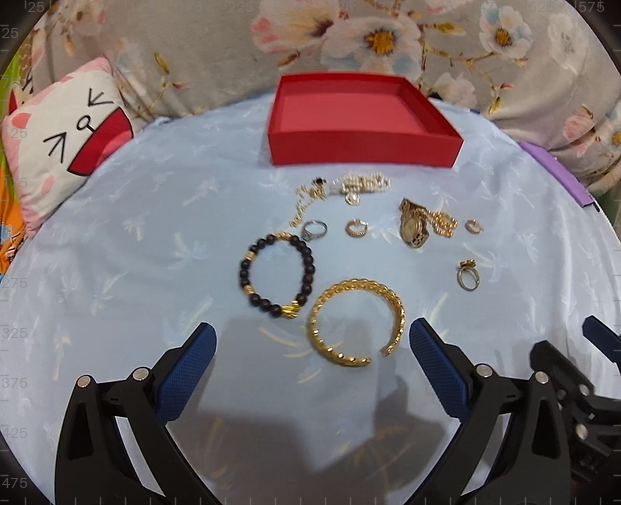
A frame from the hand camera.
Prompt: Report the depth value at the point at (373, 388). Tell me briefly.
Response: About 4.5 inches.

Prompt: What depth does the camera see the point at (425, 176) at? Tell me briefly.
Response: 10.0 inches.

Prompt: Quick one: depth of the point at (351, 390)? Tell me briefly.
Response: 4.5 inches, roughly.

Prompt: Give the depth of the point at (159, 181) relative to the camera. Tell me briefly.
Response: About 10.7 inches from the camera.

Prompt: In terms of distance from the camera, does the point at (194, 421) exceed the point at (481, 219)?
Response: No

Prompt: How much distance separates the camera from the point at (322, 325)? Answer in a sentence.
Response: That's 5.6 inches.

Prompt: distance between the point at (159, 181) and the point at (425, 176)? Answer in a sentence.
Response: It comes to 13.6 inches.

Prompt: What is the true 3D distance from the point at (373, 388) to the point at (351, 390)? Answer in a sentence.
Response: I'd say 0.5 inches.

